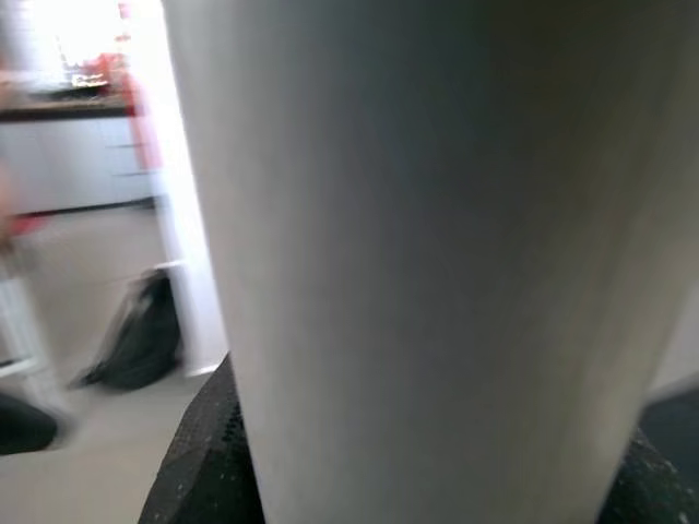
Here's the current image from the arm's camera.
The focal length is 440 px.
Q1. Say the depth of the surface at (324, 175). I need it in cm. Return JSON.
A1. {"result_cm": 4}

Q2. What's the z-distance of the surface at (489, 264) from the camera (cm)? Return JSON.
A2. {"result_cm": 5}

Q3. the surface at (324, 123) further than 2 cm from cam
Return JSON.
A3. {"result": true}

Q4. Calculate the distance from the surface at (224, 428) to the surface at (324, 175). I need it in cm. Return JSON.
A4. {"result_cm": 4}

